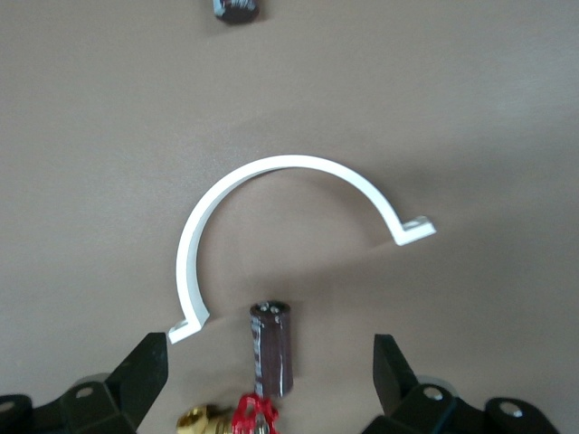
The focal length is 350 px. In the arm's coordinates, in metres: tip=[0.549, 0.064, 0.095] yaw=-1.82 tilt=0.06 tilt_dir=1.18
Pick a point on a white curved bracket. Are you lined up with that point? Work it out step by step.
White curved bracket: pixel (419, 228)
Going straight down, the gripper lands at: (287, 292)
Gap right in the picture: about 0.090 m
Gap up in the picture: about 0.050 m
Picture right, in the arm's axes = (cos(yaw), sin(yaw)) = (cos(-1.82), sin(-1.82)) = (-0.247, -0.969)
Picture up, in the arm's axes = (-sin(yaw), cos(yaw)) = (0.969, -0.247)
Move = gap right * picture right + gap up * picture up = 0.090 * (-0.247, -0.969) + 0.050 * (0.969, -0.247) = (0.026, -0.100) m
Target = tip + move = (0.549, 0.064) + (0.026, -0.100) = (0.575, -0.036) m
Distance to move = sqrt(0.026^2 + (-0.100)^2) = 0.103 m
Lined up (within 0.02 m)? 0.103 >= 0.02, so no
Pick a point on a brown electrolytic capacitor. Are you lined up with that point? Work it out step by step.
Brown electrolytic capacitor: pixel (270, 316)
Going straight down, the gripper lands at: (287, 292)
Gap right in the picture: about -0.010 m
Gap up in the picture: about -0.010 m
Picture right, in the arm's axes = (cos(yaw), sin(yaw)) = (cos(-1.82), sin(-1.82)) = (-0.247, -0.969)
Picture up, in the arm's axes = (-sin(yaw), cos(yaw)) = (0.969, -0.247)
Move = gap right * picture right + gap up * picture up = -0.010 * (-0.247, -0.969) + (-0.010) * (0.969, -0.247) = (-0.007, 0.012) m
Target = tip + move = (0.549, 0.064) + (-0.007, 0.012) = (0.542, 0.076) m
Distance to move = sqrt((-0.007)^2 + 0.012^2) = 0.014 m
Lined up (within 0.02 m)? 0.014 < 0.02, so yes
